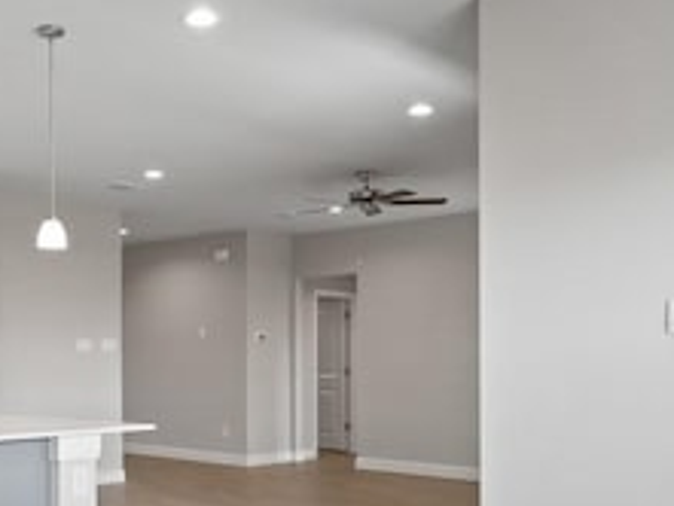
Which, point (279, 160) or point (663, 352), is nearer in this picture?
point (663, 352)

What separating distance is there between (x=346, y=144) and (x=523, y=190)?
2.98m

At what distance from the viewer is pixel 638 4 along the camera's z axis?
149 inches

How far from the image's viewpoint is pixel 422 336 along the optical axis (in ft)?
32.7

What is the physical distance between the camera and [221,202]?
29.4ft

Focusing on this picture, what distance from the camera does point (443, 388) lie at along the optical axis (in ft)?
32.0

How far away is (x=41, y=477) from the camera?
3.58 metres

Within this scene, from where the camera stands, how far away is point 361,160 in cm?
736

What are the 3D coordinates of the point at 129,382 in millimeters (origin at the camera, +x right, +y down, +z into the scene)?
(-2690, 1663, 11371)

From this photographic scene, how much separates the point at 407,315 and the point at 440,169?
8.56ft

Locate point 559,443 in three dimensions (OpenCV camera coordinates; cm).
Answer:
(86, 77, 376)

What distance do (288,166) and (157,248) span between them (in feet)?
14.6

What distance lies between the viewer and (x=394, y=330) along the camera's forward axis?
33.4 feet

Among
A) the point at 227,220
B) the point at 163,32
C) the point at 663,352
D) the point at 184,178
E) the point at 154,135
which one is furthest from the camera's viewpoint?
the point at 227,220

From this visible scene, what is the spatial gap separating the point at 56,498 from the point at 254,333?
6747 mm

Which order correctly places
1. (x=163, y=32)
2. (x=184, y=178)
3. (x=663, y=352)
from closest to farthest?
(x=663, y=352)
(x=163, y=32)
(x=184, y=178)

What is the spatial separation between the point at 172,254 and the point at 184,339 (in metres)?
1.11

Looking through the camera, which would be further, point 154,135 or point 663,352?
point 154,135

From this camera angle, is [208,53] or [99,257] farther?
[99,257]

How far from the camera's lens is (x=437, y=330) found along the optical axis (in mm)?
9858

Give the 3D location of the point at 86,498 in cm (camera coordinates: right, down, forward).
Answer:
(-108, 106, 373)

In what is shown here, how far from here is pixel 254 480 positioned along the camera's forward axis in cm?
896

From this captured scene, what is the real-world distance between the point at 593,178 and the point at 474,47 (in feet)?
4.13
